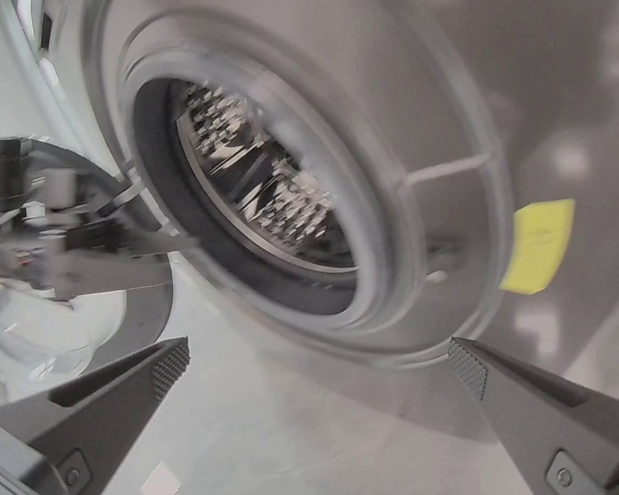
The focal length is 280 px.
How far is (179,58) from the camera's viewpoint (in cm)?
12.9

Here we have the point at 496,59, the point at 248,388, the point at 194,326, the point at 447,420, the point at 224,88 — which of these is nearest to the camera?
the point at 496,59

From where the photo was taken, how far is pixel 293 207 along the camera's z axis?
0.56 meters

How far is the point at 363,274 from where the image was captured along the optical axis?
0.19m

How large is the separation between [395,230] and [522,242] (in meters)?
0.06

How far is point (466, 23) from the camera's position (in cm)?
5.7

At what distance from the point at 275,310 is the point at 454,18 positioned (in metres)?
0.36

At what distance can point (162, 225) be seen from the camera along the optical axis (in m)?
0.40

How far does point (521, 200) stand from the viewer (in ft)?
0.29

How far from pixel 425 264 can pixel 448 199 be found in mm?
50

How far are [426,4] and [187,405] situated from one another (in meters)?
0.83

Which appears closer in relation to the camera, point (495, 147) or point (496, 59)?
point (496, 59)

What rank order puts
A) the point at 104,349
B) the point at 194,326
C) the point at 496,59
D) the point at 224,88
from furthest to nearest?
the point at 194,326 > the point at 104,349 > the point at 224,88 > the point at 496,59

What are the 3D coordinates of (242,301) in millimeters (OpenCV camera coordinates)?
(-103, 86, 430)

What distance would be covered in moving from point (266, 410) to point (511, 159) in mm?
654

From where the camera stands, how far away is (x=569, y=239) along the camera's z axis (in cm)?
8.5

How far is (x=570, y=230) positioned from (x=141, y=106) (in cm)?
32.2

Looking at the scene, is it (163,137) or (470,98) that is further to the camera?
(163,137)

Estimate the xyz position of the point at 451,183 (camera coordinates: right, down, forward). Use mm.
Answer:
(59, -25, 107)

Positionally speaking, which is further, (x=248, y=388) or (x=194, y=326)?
(x=194, y=326)

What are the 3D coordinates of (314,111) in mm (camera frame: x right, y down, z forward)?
(2, -63, 120)

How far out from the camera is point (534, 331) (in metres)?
0.13

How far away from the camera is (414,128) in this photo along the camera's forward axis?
99 millimetres
